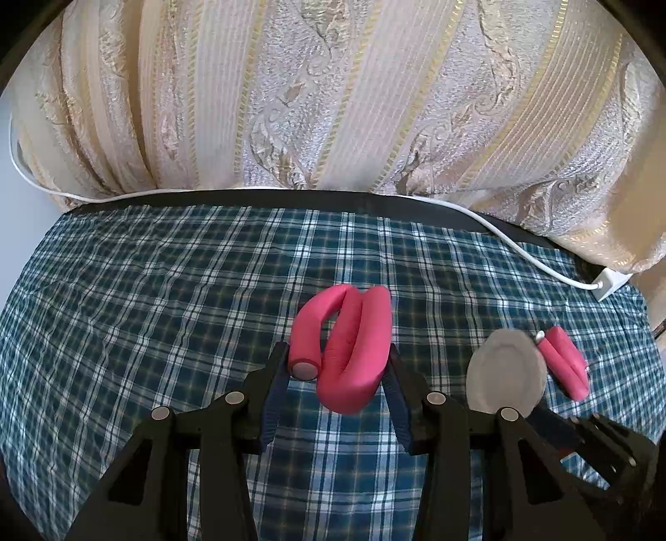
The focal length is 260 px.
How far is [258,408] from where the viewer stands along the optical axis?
7.5 cm

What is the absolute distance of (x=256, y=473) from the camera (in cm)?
11.6

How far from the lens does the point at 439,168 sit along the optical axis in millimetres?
244

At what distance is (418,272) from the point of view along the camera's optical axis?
22.3cm

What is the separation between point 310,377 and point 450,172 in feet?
0.825

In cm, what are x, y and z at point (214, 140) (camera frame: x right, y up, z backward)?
(-13.4, 15.9, -23.4)

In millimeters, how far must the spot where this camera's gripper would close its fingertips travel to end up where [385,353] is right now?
37

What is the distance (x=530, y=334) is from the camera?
184mm

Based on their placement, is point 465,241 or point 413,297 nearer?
point 413,297

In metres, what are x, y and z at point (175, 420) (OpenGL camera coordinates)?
(-0.053, -0.046, -0.064)

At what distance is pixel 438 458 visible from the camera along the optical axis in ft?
0.170

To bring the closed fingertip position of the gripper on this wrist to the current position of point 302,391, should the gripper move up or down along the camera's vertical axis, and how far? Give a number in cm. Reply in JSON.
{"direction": "down", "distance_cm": 3.5}

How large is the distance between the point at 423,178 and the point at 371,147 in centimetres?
6.9

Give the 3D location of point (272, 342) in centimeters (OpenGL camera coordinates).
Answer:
(-4.3, -4.2, -17.3)

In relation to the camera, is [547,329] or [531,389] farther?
[547,329]

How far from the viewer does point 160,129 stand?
0.726 ft

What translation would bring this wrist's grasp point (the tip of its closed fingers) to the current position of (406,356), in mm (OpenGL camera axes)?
(52, -18, -41)

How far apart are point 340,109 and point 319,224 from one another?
122 millimetres

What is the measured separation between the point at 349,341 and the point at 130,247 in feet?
0.887

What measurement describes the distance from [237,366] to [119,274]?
0.580 ft

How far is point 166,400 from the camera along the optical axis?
0.135 metres

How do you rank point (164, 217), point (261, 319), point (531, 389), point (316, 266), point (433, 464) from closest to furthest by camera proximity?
point (433, 464)
point (531, 389)
point (261, 319)
point (316, 266)
point (164, 217)

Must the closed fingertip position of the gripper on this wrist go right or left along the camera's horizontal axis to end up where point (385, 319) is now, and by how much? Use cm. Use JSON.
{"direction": "right", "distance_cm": 2.4}

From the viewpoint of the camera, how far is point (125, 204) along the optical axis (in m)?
0.272

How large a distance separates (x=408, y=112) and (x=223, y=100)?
18.4 cm

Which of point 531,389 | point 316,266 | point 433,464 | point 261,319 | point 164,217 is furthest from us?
point 164,217

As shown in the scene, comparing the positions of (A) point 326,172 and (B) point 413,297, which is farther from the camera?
(A) point 326,172
